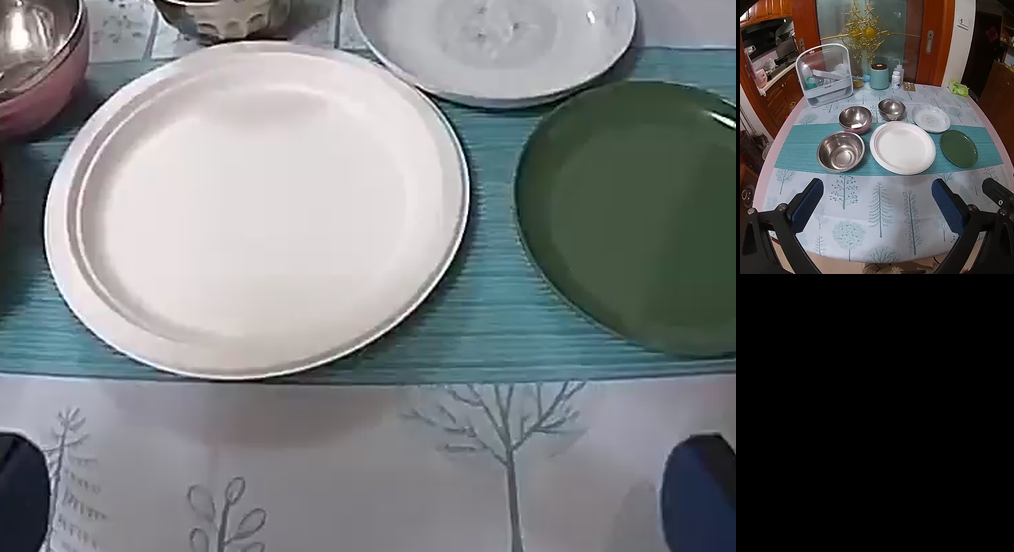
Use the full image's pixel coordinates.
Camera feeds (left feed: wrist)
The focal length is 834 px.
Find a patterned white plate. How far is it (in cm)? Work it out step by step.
Pixel: (497, 32)
Opposite edges: (358, 27), (636, 3)
Span in the image = √((636 - 358)² + (27 - 3)²) = 279 px
Real span ≈ 17.9 cm
Distance from the camera = focal length × real span / span in the image = 834 × 17.9 / 279 = 53.5 cm
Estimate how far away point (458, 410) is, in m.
0.378
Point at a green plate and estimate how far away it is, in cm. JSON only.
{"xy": [674, 216], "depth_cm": 42.4}
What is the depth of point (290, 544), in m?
0.344
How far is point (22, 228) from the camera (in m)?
0.460
